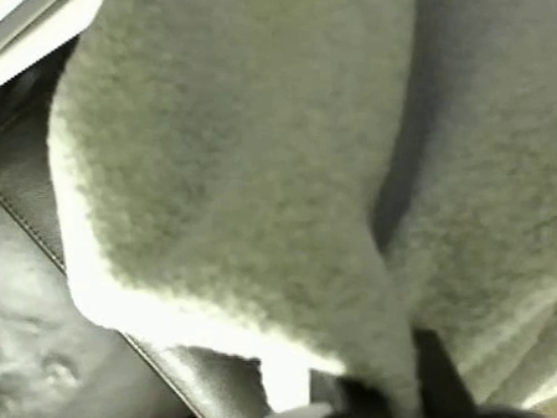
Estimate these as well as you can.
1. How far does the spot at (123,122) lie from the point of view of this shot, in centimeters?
15.7 centimeters
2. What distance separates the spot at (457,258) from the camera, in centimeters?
15.7 centimeters
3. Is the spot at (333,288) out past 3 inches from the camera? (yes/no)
yes
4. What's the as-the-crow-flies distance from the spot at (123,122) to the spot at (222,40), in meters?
0.024 meters
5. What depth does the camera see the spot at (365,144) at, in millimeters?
159 millimeters
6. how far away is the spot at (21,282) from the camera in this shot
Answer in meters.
1.092 meters
